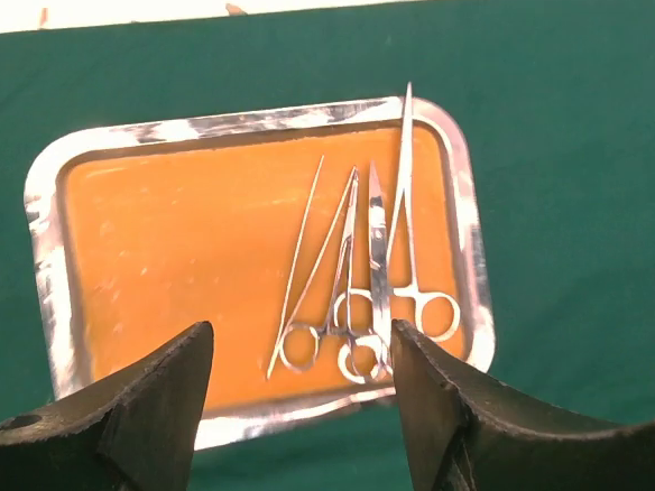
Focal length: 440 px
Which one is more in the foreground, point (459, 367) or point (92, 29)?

point (459, 367)

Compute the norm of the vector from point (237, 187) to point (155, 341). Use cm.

roughly 10.5 cm

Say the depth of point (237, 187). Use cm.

roughly 26.9 cm

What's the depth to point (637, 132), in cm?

roughly 30.2 cm

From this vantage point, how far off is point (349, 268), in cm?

roughly 27.3 cm

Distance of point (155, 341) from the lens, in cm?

roughly 26.1 cm

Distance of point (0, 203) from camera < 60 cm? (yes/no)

yes

